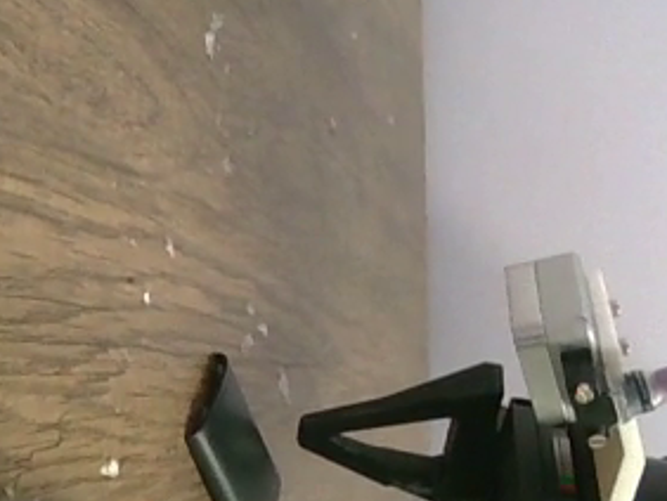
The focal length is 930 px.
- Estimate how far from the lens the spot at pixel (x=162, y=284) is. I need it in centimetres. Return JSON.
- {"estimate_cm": 27.6}
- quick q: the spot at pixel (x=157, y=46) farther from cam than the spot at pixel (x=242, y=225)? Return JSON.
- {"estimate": false}
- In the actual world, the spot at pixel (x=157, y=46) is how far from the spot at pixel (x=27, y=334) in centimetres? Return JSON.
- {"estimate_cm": 11.6}
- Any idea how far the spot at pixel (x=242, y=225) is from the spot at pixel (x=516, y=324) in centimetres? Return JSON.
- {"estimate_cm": 11.3}
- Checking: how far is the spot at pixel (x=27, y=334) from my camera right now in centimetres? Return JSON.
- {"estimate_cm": 20.1}
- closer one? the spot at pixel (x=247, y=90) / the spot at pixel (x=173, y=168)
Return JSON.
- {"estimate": "spot at pixel (x=173, y=168)"}
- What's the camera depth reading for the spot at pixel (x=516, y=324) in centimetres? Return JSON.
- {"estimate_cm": 29.0}
